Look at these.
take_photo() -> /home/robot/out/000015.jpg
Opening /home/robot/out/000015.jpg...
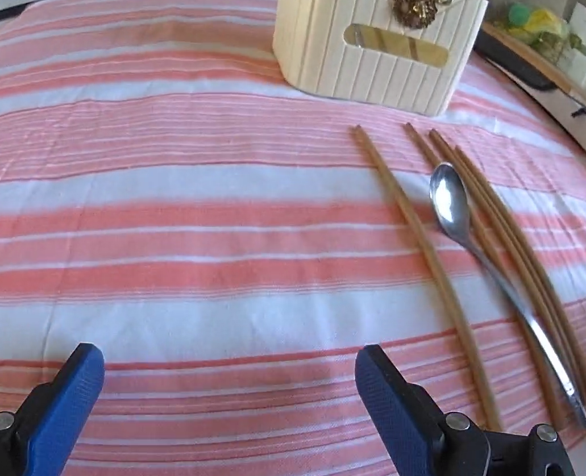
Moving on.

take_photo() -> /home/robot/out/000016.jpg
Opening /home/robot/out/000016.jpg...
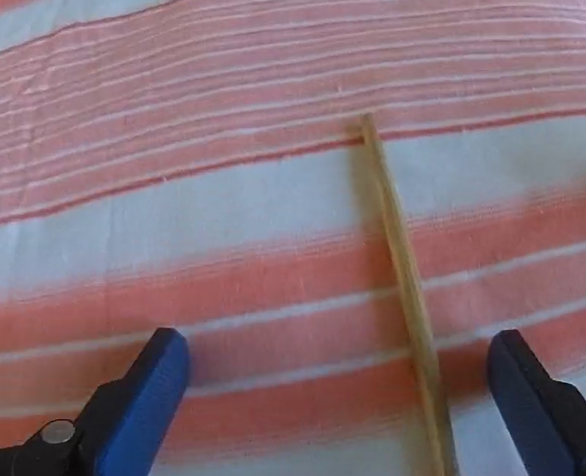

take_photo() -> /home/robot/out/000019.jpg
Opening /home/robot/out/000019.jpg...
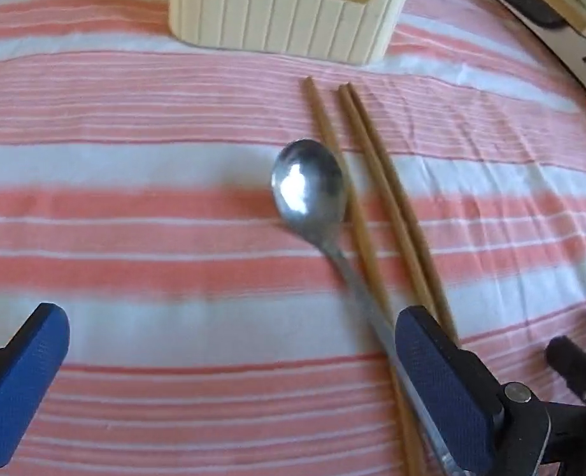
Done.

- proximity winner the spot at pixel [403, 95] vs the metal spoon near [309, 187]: The metal spoon near [309, 187]
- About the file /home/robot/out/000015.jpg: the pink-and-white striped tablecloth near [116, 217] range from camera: 14.8 cm
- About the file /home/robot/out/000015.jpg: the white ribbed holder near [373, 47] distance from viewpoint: 23.8 cm
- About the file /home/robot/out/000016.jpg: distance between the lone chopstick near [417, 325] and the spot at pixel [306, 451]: 4.4 cm
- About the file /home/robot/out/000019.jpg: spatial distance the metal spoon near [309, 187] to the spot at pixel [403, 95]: 13.6 cm
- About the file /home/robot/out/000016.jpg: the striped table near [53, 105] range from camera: 15.1 cm
